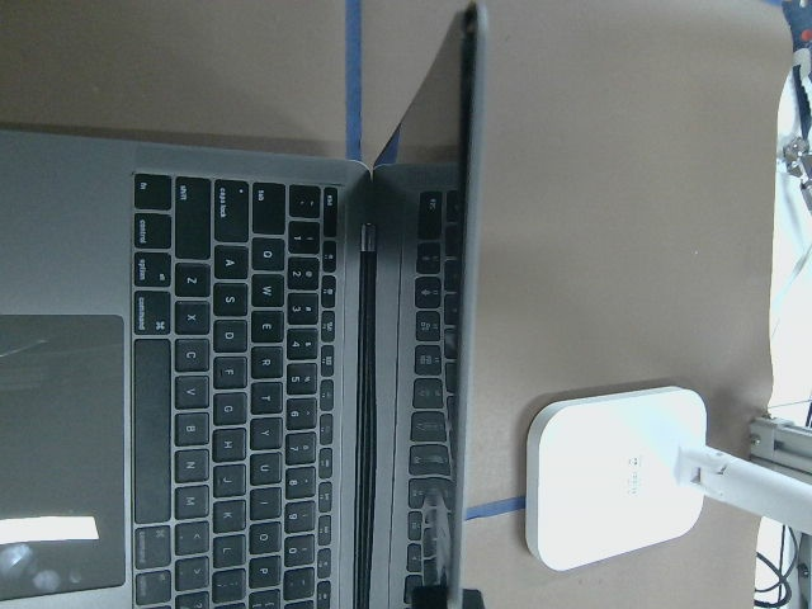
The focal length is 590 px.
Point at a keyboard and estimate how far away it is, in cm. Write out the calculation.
Location: (237, 260)
Opposite edges: (133, 391), (335, 391)
Span in pixels = 335 − 133 = 202 px
Actual span ≈ 10.8 cm
Distance from the camera = focal length × actual span / span in pixels = 590 × 10.8 / 202 = 31.5 cm
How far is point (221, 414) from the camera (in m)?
0.321
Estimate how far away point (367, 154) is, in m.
0.355
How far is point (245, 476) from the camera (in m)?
0.328
